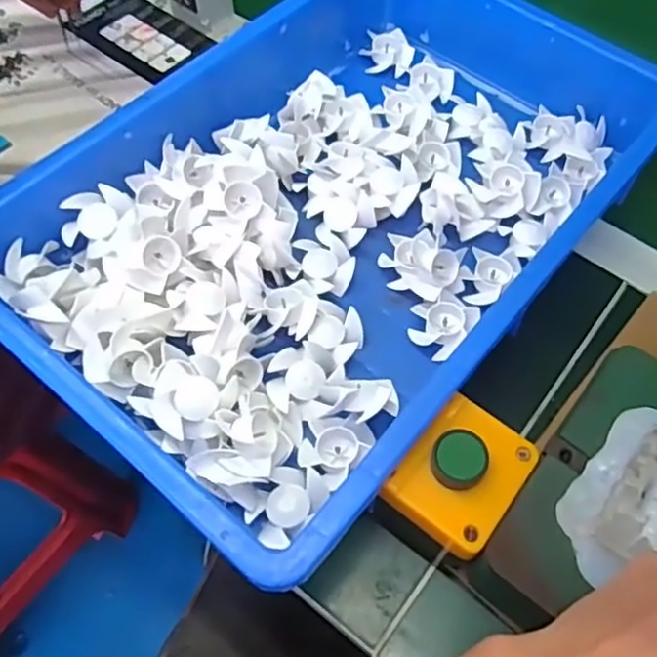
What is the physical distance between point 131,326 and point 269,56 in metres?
0.241

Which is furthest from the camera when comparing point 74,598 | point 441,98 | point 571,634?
point 74,598

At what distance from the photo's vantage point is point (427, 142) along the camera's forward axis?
50.7 cm

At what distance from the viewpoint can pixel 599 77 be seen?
493 millimetres

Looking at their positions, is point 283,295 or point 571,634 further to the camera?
point 283,295

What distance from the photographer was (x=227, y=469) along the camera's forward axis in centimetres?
37.5

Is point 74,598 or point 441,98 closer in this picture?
point 441,98

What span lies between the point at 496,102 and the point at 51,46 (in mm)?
388

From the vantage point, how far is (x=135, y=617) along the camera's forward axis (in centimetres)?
114.0

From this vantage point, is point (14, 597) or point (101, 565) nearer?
point (14, 597)

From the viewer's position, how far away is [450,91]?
1.799 feet

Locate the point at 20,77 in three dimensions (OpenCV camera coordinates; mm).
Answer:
(-256, -211, 588)

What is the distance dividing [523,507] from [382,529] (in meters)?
0.091

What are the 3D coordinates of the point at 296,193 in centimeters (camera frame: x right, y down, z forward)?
(-2.3, -9.9, 49.6)

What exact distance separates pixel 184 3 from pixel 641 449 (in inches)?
20.20

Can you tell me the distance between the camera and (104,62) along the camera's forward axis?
1.940ft

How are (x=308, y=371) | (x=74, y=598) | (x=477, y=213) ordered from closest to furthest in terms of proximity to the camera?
(x=308, y=371)
(x=477, y=213)
(x=74, y=598)

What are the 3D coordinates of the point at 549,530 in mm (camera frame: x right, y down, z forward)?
(109, 99, 329)

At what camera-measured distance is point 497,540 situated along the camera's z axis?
332mm

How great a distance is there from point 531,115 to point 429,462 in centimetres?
33.1

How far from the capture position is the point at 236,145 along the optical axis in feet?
1.526

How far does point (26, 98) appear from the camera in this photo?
0.575m

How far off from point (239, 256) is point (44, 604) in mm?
898
